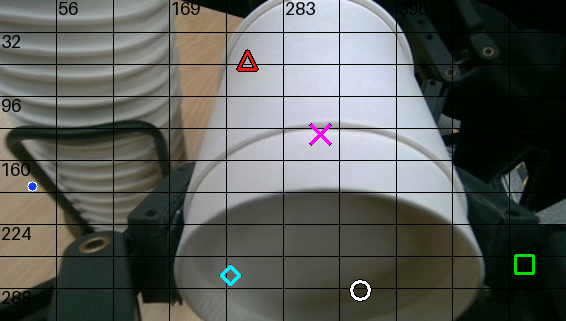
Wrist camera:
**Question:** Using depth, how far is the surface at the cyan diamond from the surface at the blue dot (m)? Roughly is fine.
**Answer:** 0.25 m

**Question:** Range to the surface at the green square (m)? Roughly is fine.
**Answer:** 0.07 m

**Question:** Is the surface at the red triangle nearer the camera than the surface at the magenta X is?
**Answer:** no

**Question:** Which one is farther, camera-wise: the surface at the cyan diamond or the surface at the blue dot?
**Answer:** the surface at the blue dot

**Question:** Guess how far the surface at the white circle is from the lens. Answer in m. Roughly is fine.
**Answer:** 0.09 m

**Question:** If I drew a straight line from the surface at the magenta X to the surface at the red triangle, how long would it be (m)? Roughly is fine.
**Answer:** 0.04 m

